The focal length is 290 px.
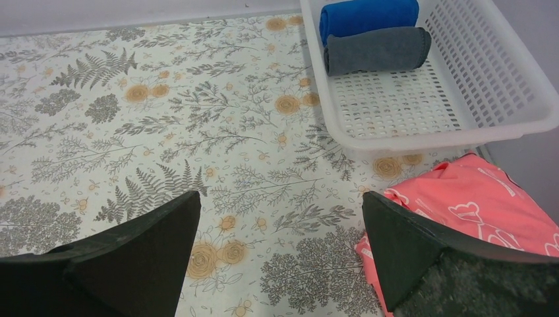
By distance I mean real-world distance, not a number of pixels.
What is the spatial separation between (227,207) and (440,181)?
259 mm

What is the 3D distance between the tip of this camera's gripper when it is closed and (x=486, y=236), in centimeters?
22.6

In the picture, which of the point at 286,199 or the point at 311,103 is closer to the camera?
the point at 286,199

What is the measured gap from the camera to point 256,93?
479 millimetres

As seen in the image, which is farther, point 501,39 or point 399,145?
point 501,39

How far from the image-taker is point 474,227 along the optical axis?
0.269 meters

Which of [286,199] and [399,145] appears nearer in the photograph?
[399,145]

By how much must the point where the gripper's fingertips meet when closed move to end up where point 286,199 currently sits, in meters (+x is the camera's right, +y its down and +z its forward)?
(0.007, 0.033, 0.239)

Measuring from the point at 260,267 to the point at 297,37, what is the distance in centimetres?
41.5

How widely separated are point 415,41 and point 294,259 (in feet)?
1.197

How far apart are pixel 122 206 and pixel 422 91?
19.17 inches

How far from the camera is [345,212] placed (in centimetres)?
37.6

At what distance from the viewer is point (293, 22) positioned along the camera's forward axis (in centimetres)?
56.1

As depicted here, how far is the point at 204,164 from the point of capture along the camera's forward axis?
0.421 metres

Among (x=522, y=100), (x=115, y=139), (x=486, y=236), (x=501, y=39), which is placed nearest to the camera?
(x=486, y=236)

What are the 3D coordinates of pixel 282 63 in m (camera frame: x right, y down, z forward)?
(0.001, -0.177, 0.509)

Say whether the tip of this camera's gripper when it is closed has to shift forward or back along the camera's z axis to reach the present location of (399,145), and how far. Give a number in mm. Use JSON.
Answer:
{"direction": "forward", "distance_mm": 149}

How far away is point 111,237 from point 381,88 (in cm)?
46.0

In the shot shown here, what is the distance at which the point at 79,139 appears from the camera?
0.454 meters

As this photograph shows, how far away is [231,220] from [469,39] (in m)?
0.440

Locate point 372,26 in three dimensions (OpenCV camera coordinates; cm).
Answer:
(14.7, -22.1, 46.3)

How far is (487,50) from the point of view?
0.397 m

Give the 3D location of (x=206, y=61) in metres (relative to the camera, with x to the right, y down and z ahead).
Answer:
(-0.138, -0.185, 0.521)

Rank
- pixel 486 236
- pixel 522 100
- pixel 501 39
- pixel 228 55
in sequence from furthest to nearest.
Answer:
1. pixel 228 55
2. pixel 501 39
3. pixel 522 100
4. pixel 486 236

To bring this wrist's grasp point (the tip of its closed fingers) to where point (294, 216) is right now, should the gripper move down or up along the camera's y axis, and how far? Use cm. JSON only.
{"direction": "down", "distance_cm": 5.5}

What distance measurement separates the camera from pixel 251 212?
1.254ft

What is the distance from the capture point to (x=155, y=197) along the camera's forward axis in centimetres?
39.9
